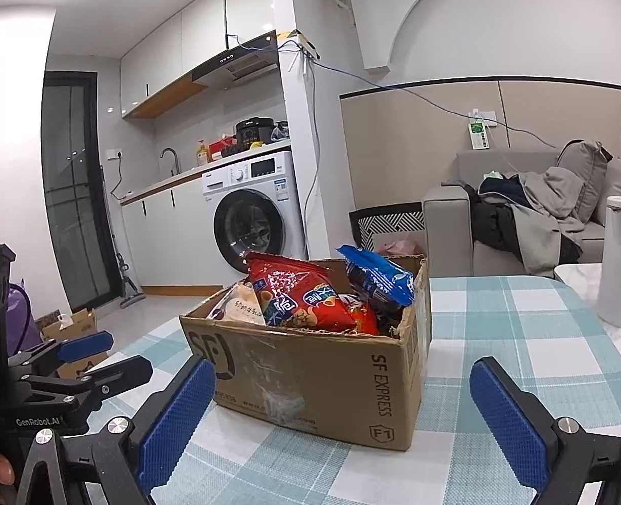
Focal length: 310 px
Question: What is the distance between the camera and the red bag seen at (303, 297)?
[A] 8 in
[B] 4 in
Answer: A

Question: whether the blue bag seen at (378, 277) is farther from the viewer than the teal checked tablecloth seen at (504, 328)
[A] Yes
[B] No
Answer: B

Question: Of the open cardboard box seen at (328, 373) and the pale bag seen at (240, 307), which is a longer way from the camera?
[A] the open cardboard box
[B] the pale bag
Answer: B

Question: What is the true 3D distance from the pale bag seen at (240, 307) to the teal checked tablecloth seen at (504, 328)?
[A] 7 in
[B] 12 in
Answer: B

